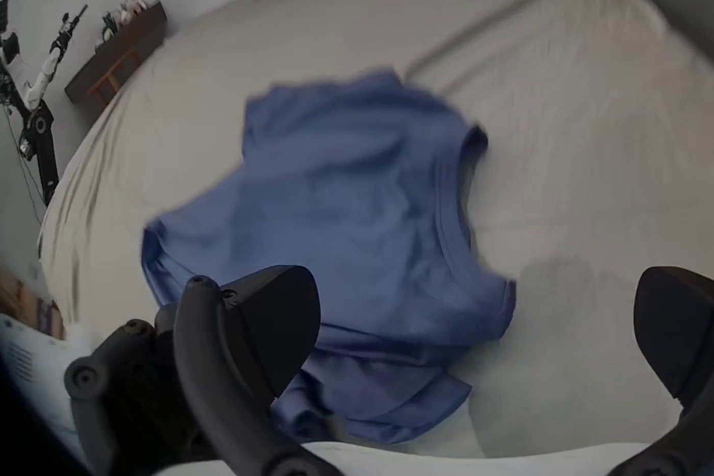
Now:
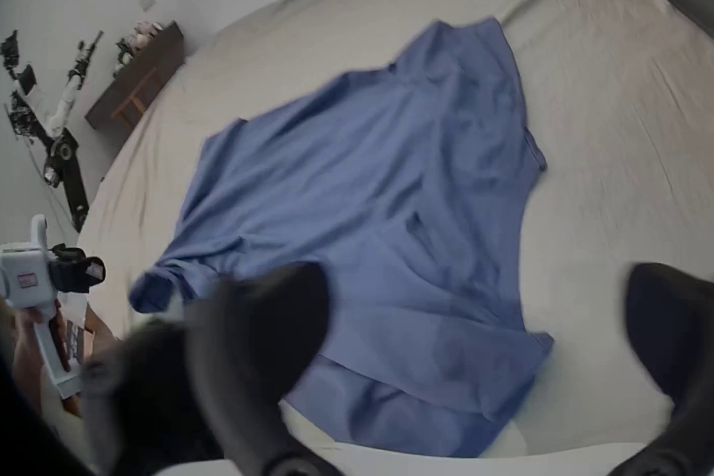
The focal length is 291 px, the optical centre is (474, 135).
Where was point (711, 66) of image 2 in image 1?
[711, 100]
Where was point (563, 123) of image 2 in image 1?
[521, 159]
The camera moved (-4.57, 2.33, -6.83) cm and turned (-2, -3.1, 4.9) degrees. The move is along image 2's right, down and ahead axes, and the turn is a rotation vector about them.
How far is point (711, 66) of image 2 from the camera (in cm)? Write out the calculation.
In image 1: (711, 100)
Lens distortion: too large to triangulate
Depth ~ 36.8 cm
